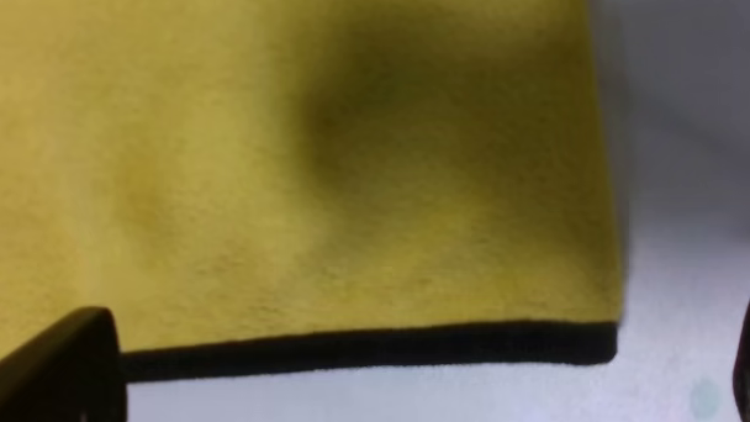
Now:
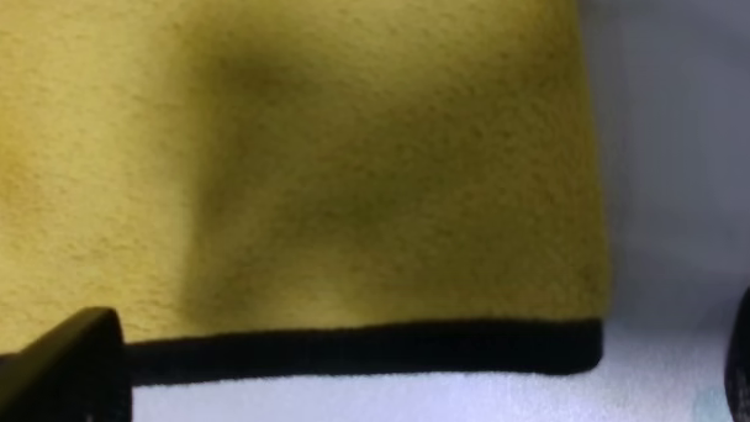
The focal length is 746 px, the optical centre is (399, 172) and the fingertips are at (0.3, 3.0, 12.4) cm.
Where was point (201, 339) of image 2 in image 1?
[299, 337]
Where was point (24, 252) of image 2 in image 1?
[158, 268]
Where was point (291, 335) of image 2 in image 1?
[373, 333]
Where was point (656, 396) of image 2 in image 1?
[662, 387]
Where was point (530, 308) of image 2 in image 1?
[560, 313]
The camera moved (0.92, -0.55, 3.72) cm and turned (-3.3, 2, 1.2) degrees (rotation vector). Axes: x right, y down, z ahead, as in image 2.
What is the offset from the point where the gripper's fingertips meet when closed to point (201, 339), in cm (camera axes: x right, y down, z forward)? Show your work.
Match in image 1: (299, 337)
Lens distortion: small
Corrected for the turn = (299, 337) rotated by (3.3, -2, -1.2) degrees = (277, 295)
Disparity in x = 277 - 201 = 76 px
Pixels from centre = 277 - 399 = -122 px
Depth = (focal length * move right - pixels from centre * move ahead) / disparity = (746 * 0.92 - (-122) * 3.72) / 76 = (686.32 - (-453.84)) / 76 = 1140.16 / 76 = 15.0 cm
Right of the camera = (x - centre x) * depth / focal length = (201 - 399) * 15.0 / 746 = -4.0 cm
Down from the camera = (y - centre y) * depth / focal length = (339 - 172) * 15.0 / 746 = 3.4 cm
From the fingertips = (right, down, depth) - fingertips = (-4.0, 3.4, 15.0) - (0.3, 3.0, 12.4) = (-4.3, 0.4, 2.6) cm
Would the fingertips close on that exact spot? no
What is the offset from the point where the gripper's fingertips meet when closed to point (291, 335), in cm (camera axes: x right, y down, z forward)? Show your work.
Match in image 1: (373, 333)
Lens distortion: small
Corrected for the turn = (373, 333) rotated by (3.3, -2, -1.2) degrees = (350, 290)
Disparity in x = 350 - 291 = 59 px
Pixels from centre = 350 - 399 = -49 px
Depth = (focal length * move right - pixels from centre * move ahead) / disparity = (746 * 0.92 - (-49) * 3.72) / 59 = (686.32 - (-182.28)) / 59 = 868.6 / 59 = 14.7 cm
Right of the camera = (x - centre x) * depth / focal length = (291 - 399) * 14.7 / 746 = -2.1 cm
Down from the camera = (y - centre y) * depth / focal length = (335 - 172) * 14.7 / 746 = 3.2 cm
From the fingertips = (right, down, depth) - fingertips = (-2.1, 3.2, 14.7) - (0.3, 3.0, 12.4) = (-2.4, 0.2, 2.3) cm
Would the fingertips close on that exact spot? no
